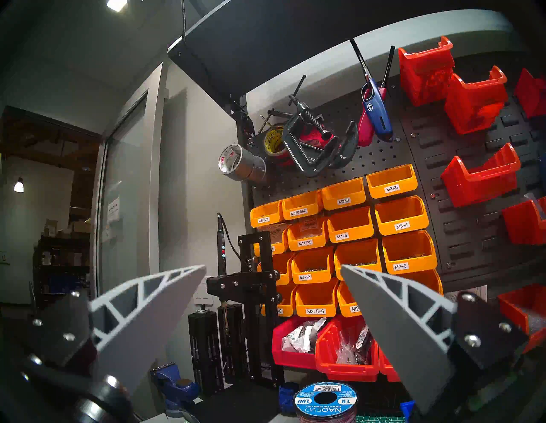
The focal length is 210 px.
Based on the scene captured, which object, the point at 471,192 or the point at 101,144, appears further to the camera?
the point at 101,144

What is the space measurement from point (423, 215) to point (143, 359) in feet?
1.45

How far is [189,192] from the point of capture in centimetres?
102.9

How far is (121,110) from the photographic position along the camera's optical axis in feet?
4.70

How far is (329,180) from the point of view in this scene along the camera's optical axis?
547mm

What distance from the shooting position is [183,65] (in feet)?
1.82

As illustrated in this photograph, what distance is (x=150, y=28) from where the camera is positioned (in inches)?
49.65

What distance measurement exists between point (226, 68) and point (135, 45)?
1558mm

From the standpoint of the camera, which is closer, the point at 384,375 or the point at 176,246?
the point at 384,375

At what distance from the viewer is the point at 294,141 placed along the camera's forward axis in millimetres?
464

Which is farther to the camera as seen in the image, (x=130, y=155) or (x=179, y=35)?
(x=179, y=35)

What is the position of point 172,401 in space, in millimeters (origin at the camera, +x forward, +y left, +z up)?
(343, 205, -388)

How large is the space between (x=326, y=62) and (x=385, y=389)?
1.00 metres

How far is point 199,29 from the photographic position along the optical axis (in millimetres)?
468

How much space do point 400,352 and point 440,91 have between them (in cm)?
54.9

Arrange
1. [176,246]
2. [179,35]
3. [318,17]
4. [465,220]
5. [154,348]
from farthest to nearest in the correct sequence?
[179,35] → [176,246] → [318,17] → [465,220] → [154,348]

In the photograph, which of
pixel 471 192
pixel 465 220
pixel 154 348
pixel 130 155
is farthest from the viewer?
pixel 130 155

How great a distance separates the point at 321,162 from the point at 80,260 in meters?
4.34

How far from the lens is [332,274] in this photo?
44.6cm

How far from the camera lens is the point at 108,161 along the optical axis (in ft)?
4.85

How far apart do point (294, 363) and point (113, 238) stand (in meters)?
1.36

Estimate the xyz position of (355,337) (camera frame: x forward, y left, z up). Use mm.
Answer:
(393, -168, -255)

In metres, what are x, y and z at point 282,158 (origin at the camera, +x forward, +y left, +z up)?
(0.558, -0.028, 0.146)
